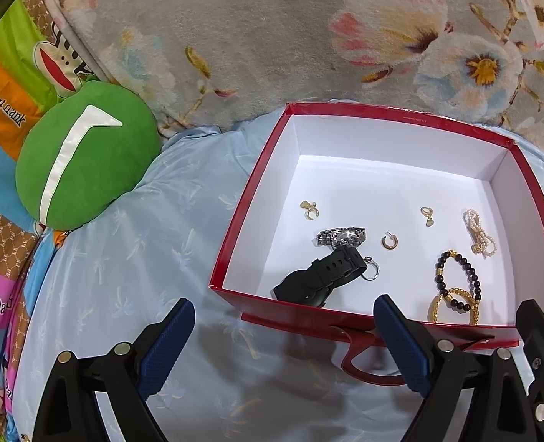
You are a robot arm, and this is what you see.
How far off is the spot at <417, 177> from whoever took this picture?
27.9 centimeters

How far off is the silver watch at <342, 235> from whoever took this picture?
24.3 centimeters

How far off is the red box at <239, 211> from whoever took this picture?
19.1 centimeters

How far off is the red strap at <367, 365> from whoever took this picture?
17.0 centimeters

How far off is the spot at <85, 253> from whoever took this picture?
32.4 centimeters

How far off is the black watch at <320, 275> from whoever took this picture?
20.1 centimeters

